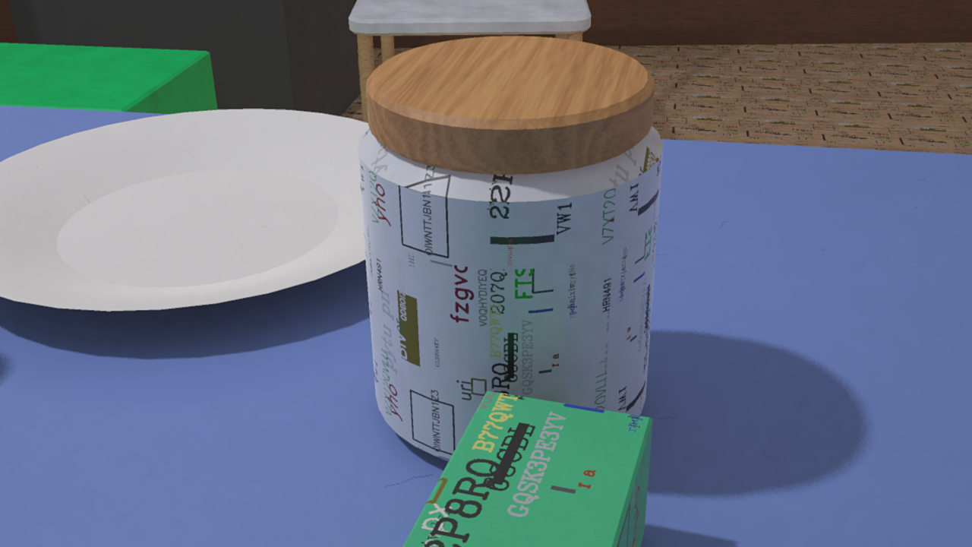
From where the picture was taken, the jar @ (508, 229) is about 27.1 cm away.
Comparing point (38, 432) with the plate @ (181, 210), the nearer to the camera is point (38, 432).
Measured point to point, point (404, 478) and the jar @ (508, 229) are 8.9 cm apart.
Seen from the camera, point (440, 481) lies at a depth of 25.0 cm.
